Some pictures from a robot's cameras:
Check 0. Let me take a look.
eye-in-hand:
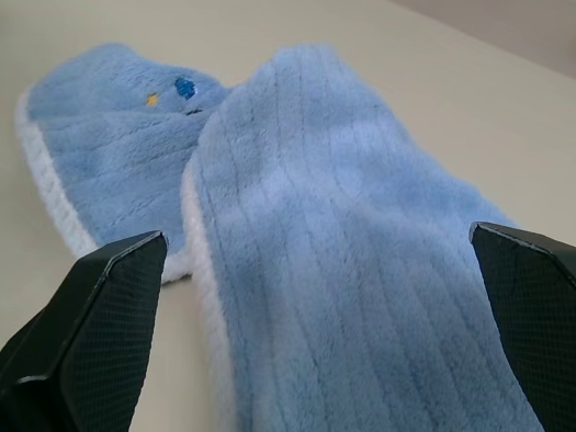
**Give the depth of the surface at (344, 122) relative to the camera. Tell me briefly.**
Roughly 19.1 cm from the viewpoint.

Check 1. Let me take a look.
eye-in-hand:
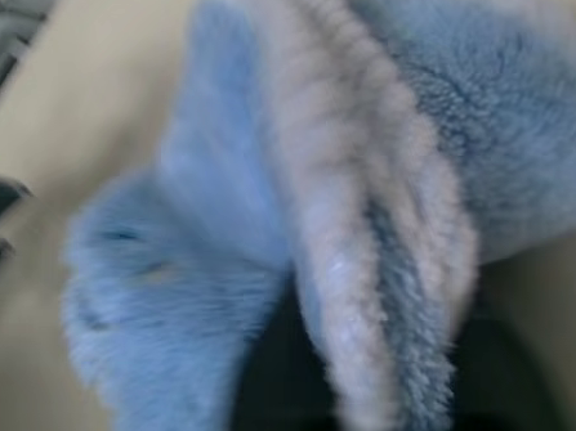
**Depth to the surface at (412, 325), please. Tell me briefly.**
I'd say 5.9 cm.

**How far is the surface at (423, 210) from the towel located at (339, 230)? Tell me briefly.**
Looks like 1.3 cm.

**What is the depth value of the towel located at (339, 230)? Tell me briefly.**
Looks like 6.0 cm.

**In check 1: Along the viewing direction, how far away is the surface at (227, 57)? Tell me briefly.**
10.2 cm.

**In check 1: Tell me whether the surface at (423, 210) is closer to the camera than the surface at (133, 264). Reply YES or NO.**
YES

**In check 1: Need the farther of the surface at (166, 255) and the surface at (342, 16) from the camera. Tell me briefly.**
That would be the surface at (166, 255).

